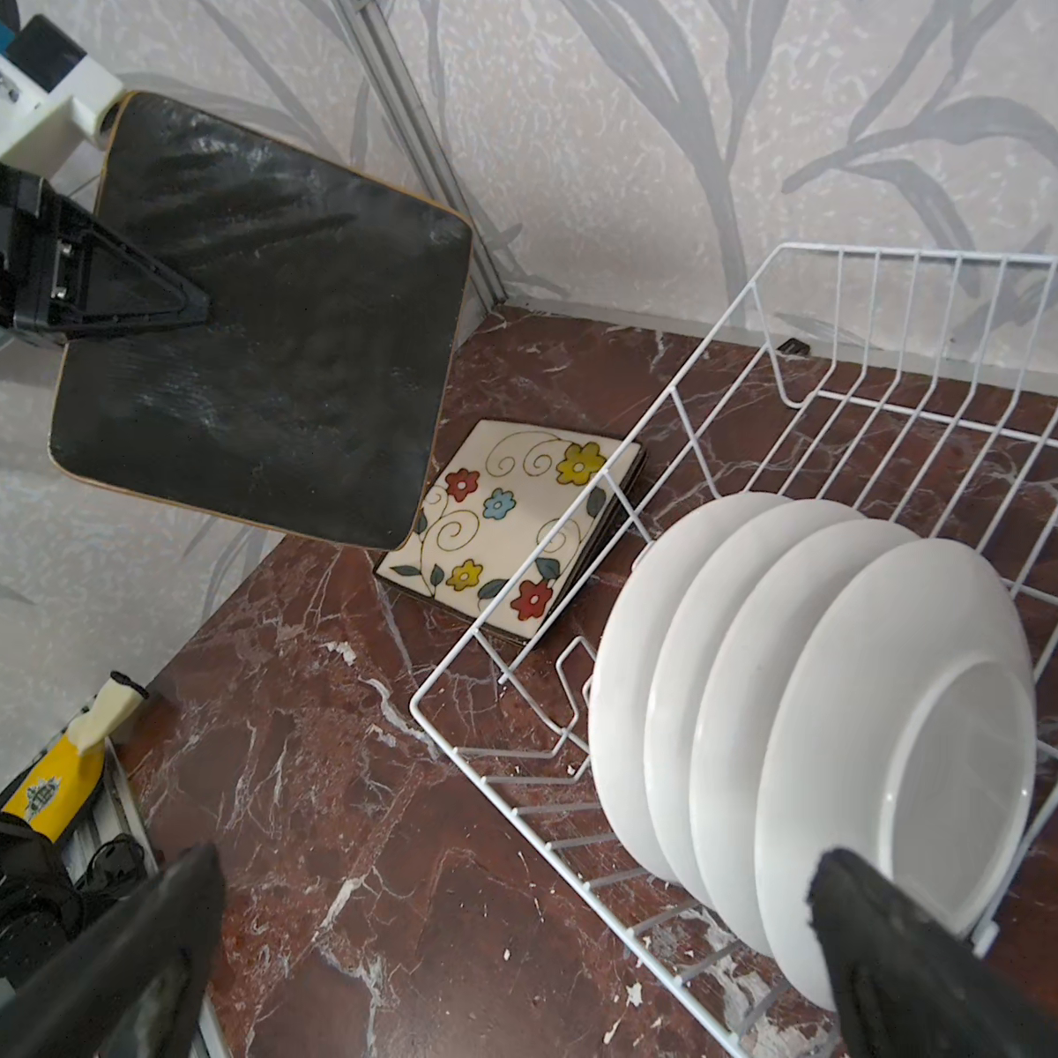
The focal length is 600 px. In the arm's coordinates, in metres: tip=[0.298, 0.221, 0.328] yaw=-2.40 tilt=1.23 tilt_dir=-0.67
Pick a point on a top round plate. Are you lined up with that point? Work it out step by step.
Top round plate: pixel (779, 614)
Going straight down, the gripper lands at: (742, 1024)
Offset right in the image ≈ 0.064 m
Offset up in the image ≈ 0.114 m
Image right, in the arm's axes = (cos(yaw), sin(yaw)) = (cos(-2.40), sin(-2.40)) = (-0.737, -0.675)
Image up, in the arm's axes = (-sin(yaw), cos(yaw)) = (0.675, -0.737)
Move = offset right × image right + offset up × image up = 0.064 × (-0.737, -0.675) + 0.114 × (0.675, -0.737) = (0.030, -0.127) m
Goal = tip + move = (0.298, 0.221) + (0.030, -0.127) = (0.328, 0.094) m
Length of the move = √(0.030² + (-0.127)²) = 0.130 m
Lined up (within 0.02 m)? 0.130 ≥ 0.02, so no
